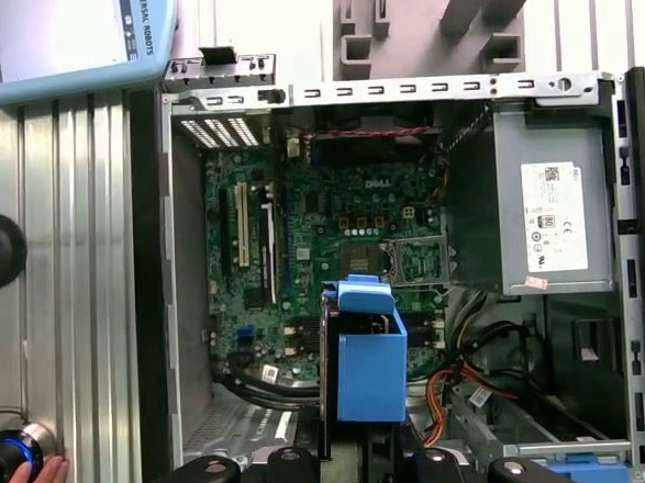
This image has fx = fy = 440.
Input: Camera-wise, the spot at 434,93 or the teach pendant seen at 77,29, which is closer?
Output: the spot at 434,93
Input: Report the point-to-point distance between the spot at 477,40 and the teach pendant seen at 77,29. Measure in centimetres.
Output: ~42.7 cm
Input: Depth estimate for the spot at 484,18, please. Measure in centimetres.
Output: ~46.8 cm
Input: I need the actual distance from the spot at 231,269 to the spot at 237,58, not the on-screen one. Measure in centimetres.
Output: ~20.3 cm
